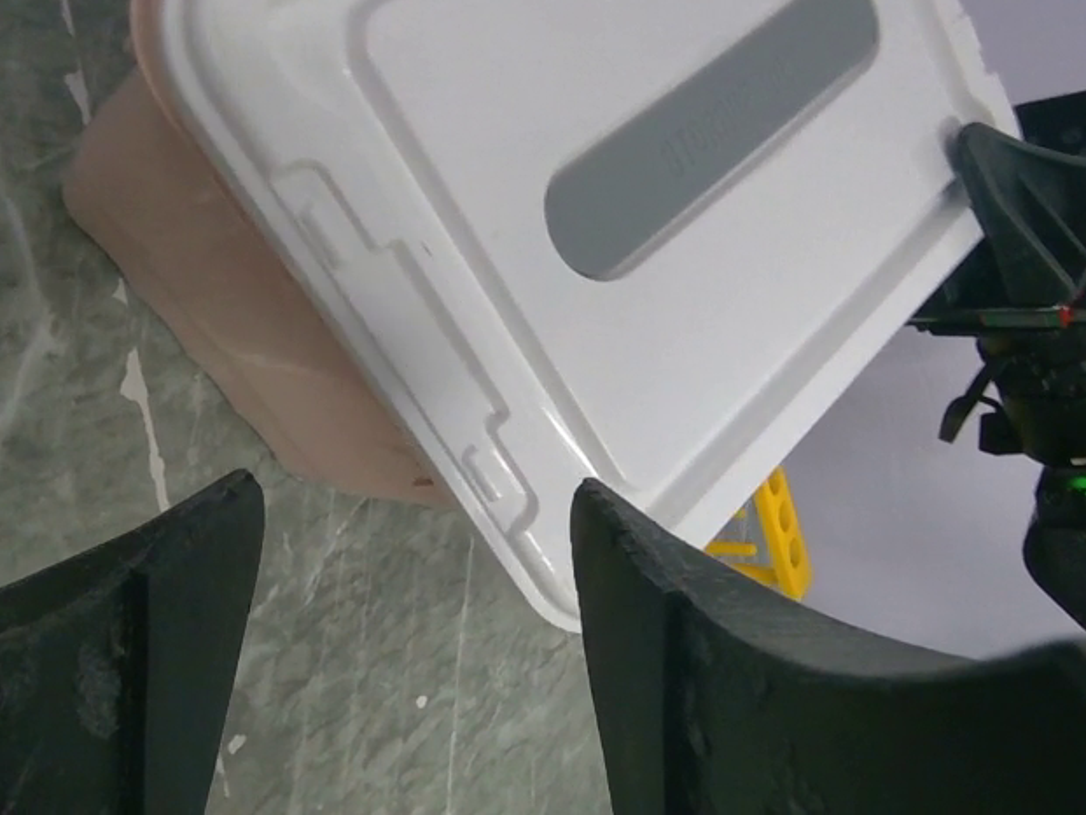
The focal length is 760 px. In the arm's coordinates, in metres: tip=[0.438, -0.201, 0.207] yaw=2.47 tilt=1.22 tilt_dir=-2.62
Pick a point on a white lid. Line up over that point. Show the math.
White lid: pixel (686, 125)
Where the gripper would land: (63, 507)
Gap right in the image ≈ 0.094 m
Gap up in the image ≈ 0.112 m
Image right, in the arm's axes = (cos(yaw), sin(yaw)) = (cos(2.47), sin(2.47)) = (-0.783, 0.622)
Image up, in the arm's axes = (-sin(yaw), cos(yaw)) = (-0.622, -0.783)
Move = gap right × image right + gap up × image up = 0.094 × (-0.783, 0.622) + 0.112 × (-0.622, -0.783) = (-0.143, -0.029) m
Target = tip + move = (0.438, -0.201) + (-0.143, -0.029) = (0.295, -0.230) m
Distance to move = √((-0.143)² + (-0.029)²) = 0.146 m
Lined up to begin with (within 0.02 m)? 0.146 ≥ 0.02, so no
